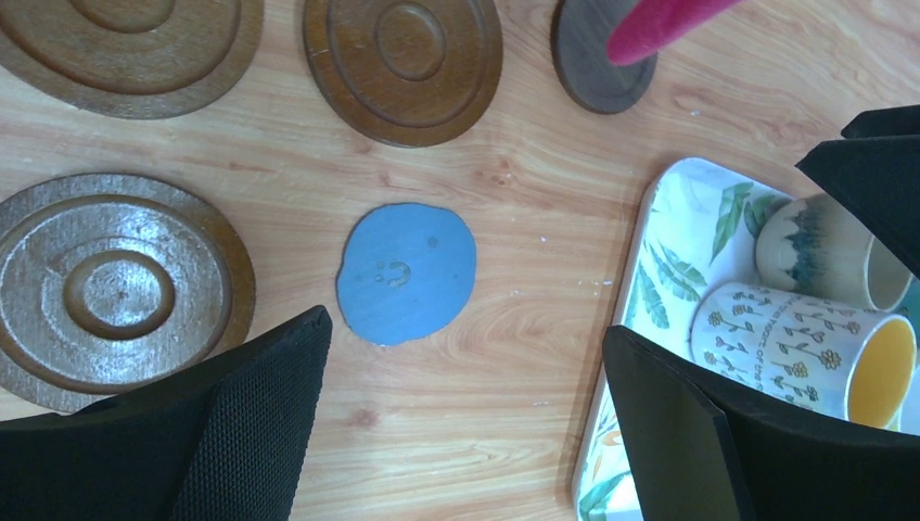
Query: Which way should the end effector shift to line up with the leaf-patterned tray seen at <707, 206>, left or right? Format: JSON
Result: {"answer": "right"}
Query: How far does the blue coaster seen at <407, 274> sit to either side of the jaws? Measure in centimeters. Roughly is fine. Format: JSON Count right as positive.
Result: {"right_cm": -4}
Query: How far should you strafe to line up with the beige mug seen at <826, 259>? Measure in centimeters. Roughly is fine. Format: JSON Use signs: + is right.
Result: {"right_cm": 27}
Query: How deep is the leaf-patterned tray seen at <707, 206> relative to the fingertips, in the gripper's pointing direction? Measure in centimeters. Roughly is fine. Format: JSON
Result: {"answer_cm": 21}
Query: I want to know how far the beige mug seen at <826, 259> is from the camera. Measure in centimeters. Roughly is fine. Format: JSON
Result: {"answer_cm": 35}
